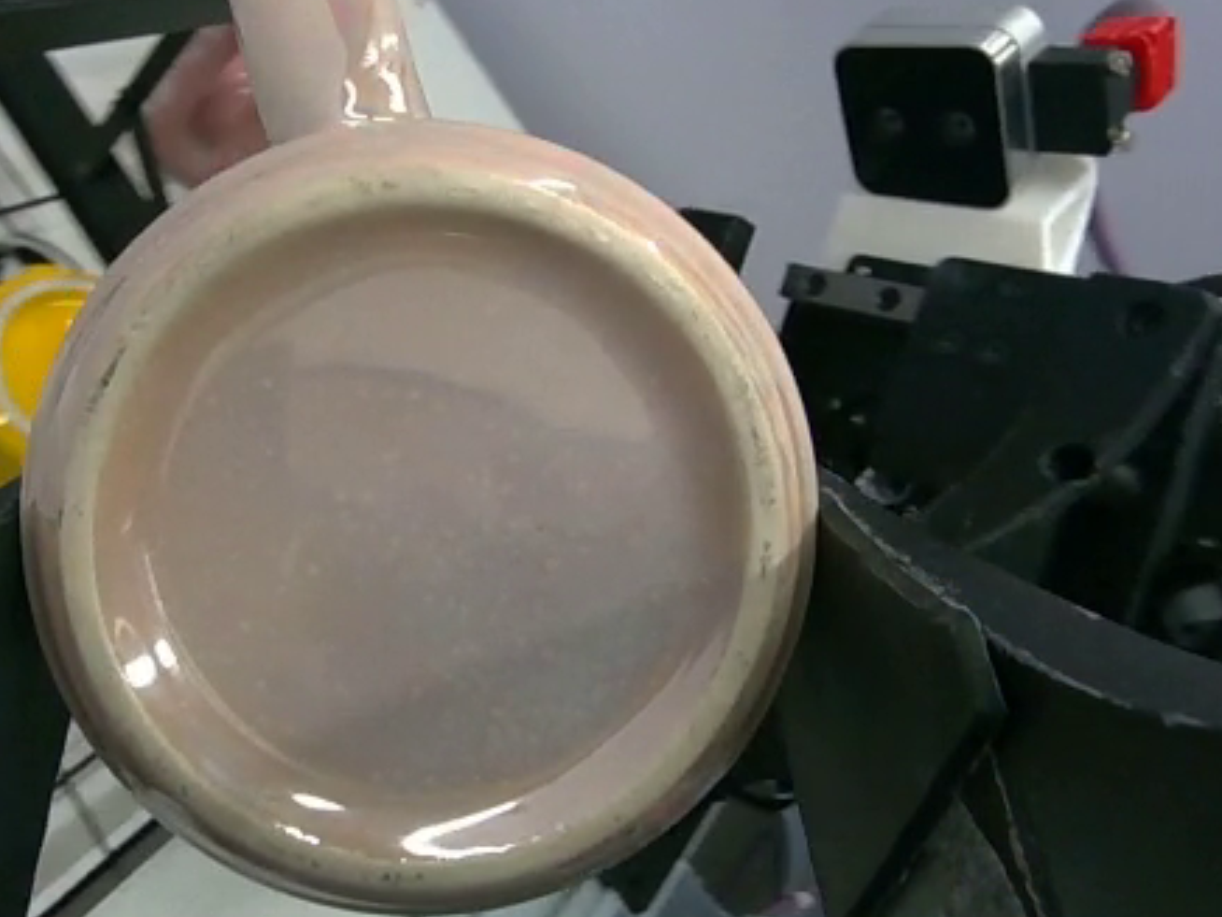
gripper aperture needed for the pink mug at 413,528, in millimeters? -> ~79 millimeters
